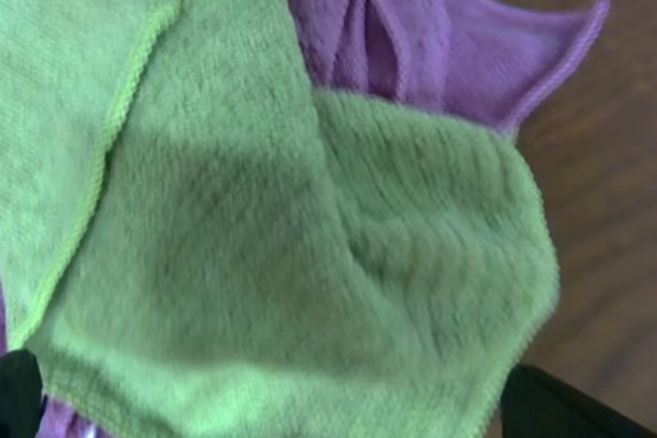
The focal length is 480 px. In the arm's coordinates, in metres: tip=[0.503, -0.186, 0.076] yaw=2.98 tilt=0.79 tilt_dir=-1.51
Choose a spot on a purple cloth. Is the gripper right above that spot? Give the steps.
Purple cloth: at (410, 40)
Going straight down, the gripper lands at: (312, 393)
Offset right in the image ≈ 0.040 m
Offset up in the image ≈ 0.114 m
Image right, in the arm's axes = (cos(yaw), sin(yaw)) = (cos(2.98), sin(2.98)) = (-0.987, 0.161)
Image up, in the arm's axes = (-sin(yaw), cos(yaw)) = (-0.161, -0.987)
Move = offset right × image right + offset up × image up = 0.040 × (-0.987, 0.161) + 0.114 × (-0.161, -0.987) = (-0.058, -0.106) m
Target = tip + move = (0.503, -0.186) + (-0.058, -0.106) = (0.445, -0.292) m
Length of the move = √((-0.058)² + (-0.106)²) = 0.121 m
Lined up (within 0.02 m)? 0.121 ≥ 0.02, so no
